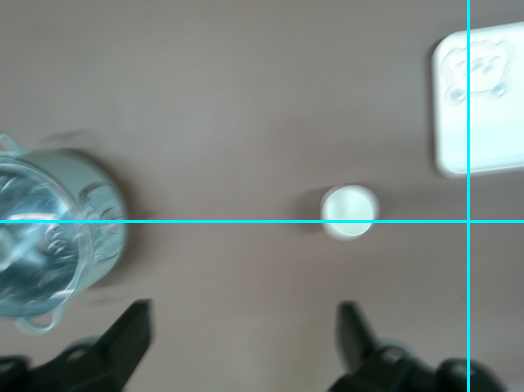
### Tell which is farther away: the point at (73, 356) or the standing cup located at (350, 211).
the standing cup located at (350, 211)

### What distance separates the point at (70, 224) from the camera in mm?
512 millimetres

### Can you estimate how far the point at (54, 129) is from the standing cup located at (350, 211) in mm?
525 millimetres

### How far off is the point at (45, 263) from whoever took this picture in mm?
526 millimetres

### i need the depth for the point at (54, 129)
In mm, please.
551 millimetres

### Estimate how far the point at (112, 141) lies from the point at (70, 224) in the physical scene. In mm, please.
156 millimetres

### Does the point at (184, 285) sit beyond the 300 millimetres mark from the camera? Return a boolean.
true

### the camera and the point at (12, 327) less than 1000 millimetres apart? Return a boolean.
true

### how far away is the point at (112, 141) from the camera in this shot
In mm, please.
550 millimetres

